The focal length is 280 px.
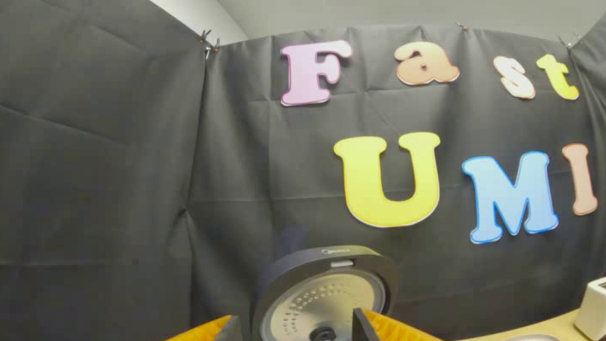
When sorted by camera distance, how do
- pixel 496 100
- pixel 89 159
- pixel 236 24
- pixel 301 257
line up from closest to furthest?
pixel 301 257 < pixel 89 159 < pixel 496 100 < pixel 236 24

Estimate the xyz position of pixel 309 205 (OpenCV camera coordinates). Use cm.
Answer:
(2.2, 12.5, 85.9)

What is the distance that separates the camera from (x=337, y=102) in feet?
3.117

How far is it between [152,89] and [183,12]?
164.7cm

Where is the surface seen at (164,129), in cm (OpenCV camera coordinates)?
(-48.8, -16.9, 86.3)

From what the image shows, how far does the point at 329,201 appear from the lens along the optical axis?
847 millimetres

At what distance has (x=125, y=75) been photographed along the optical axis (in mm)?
708

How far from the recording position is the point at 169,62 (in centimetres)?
91.6

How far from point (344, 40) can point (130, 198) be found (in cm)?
106.1

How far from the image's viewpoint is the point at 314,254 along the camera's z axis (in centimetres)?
33.9

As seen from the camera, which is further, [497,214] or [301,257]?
[497,214]

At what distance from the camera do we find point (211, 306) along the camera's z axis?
0.827 m

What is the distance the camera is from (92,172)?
57.0 cm

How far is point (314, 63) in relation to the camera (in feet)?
3.369

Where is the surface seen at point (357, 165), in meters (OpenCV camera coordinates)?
(0.174, -0.017, 0.858)

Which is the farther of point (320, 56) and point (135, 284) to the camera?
point (320, 56)

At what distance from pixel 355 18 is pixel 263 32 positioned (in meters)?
1.052

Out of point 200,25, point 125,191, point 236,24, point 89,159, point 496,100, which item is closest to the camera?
point 89,159

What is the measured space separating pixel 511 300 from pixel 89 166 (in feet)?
4.406

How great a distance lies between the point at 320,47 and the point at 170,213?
0.944 meters

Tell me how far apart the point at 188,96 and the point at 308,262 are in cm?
96.7

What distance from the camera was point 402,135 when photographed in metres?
0.850

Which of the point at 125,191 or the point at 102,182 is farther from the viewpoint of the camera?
the point at 125,191
